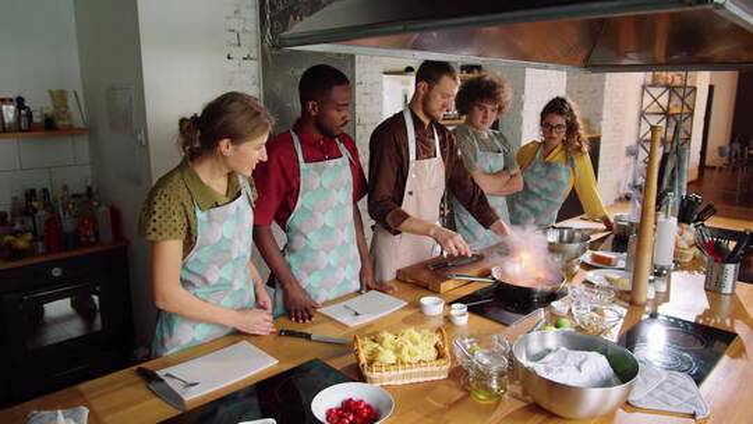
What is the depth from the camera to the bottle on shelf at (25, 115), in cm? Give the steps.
Opposite edges: (21, 95), (23, 131)
Physical size across the view ≈ 20.4 cm
Size in the image = √((23 − 21)² + (131 − 95)²) = 36 px
Focal length ≈ 550 px
Distance = focal length × physical size / size in the image = 550 × 20.4 / 36 = 311.7 cm
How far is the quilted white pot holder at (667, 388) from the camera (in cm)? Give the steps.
Opposite edges: (630, 391), (707, 414)
Physical size across the view ≈ 18.8 cm
Size in the image = √((707 − 630)² + (414 − 391)²) = 80 px
Distance = focal length × physical size / size in the image = 550 × 18.8 / 80 = 129.2 cm
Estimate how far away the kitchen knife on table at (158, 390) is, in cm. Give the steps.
Opposite edges: (138, 367), (184, 410)
Physical size across the view ≈ 15.2 cm
Size in the image = √((184 − 138)² + (410 − 367)²) = 63 px
Distance = focal length × physical size / size in the image = 550 × 15.2 / 63 = 132.7 cm
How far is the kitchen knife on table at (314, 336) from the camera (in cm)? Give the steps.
Opposite edges: (278, 331), (351, 343)
Physical size across the view ≈ 21.6 cm
Size in the image = √((351 − 278)² + (343 − 331)²) = 74 px
Distance = focal length × physical size / size in the image = 550 × 21.6 / 74 = 160.5 cm
